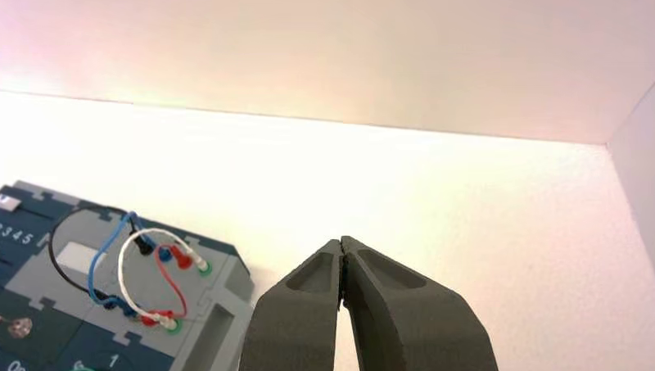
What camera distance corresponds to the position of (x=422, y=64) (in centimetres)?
45.9

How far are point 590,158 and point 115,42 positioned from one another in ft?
2.356

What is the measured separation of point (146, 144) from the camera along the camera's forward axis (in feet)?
1.825

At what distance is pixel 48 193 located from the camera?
1.303 feet

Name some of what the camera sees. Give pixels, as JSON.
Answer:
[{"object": "looped wire", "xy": [121, 267]}]

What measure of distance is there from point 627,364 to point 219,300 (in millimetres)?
400

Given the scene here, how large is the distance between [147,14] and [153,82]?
0.404 feet

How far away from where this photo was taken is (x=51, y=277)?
335 millimetres

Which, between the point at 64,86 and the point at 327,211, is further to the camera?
the point at 64,86

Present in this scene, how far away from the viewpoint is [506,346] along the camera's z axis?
1.173ft

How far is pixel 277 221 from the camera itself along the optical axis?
458mm

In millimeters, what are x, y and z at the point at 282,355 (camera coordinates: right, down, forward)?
(-9, 34, 69)

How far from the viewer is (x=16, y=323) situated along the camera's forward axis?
30.9cm

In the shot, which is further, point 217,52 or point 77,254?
point 217,52

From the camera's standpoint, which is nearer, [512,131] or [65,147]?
[512,131]

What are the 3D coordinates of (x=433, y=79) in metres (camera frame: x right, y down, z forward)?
(0.143, -0.143, 0.473)

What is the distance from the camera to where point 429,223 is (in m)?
0.446

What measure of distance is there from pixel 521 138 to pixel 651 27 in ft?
0.602
